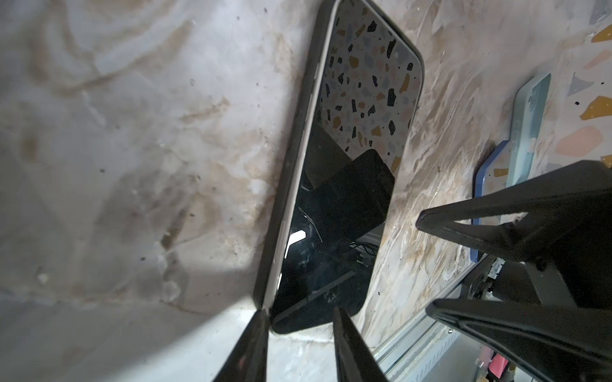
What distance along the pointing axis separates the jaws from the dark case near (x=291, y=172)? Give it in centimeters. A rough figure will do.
4
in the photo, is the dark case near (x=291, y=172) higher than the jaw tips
yes
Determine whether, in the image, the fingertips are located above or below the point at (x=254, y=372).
above
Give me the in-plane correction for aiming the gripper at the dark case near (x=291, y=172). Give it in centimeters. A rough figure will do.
0 left and 5 up
